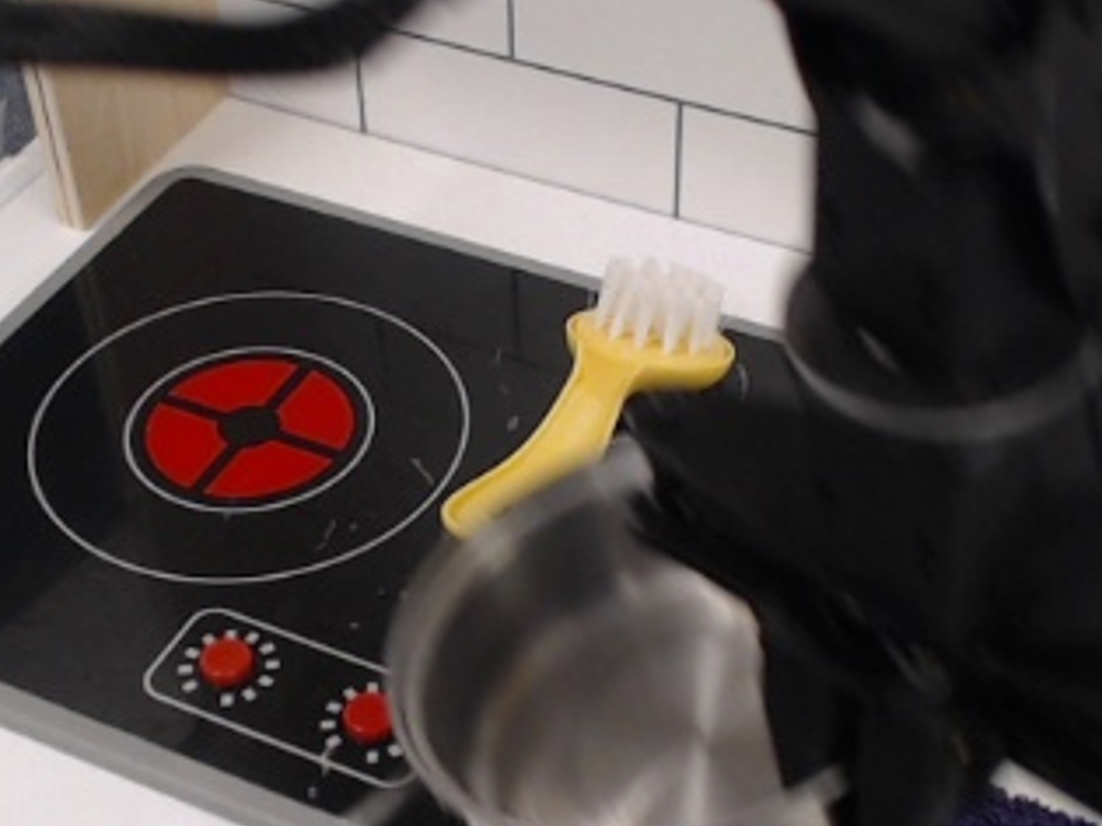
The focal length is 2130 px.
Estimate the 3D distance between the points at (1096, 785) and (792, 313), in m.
0.084
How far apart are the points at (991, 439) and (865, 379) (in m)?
0.017
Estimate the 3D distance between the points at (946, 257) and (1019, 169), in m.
0.015
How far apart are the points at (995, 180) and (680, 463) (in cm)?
9.4
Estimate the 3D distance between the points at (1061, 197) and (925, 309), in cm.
2.9
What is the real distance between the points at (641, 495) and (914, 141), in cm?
10.8
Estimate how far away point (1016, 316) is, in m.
0.255
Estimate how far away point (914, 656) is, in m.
0.315
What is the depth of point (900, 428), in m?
0.262
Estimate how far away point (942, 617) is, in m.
0.292
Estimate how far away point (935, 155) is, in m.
0.239
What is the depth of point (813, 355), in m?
0.267
